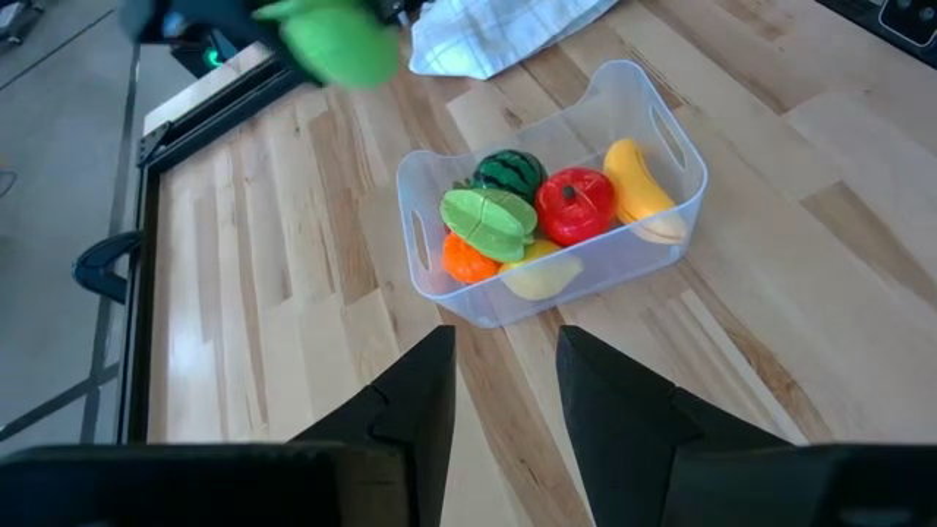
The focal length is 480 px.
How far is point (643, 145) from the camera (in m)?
0.380
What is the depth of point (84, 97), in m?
3.103
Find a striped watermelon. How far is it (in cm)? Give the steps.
Pixel: (508, 170)
Edges: (478, 164), (542, 181)
Size in the image = sqrt((542 - 478)^2 + (181 - 164)^2) = 66 px
True size: about 5.0 cm
Depth = focal length * true size / size in the image = 480 * 5.0 / 66 = 36.4 cm
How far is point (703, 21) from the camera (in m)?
0.427
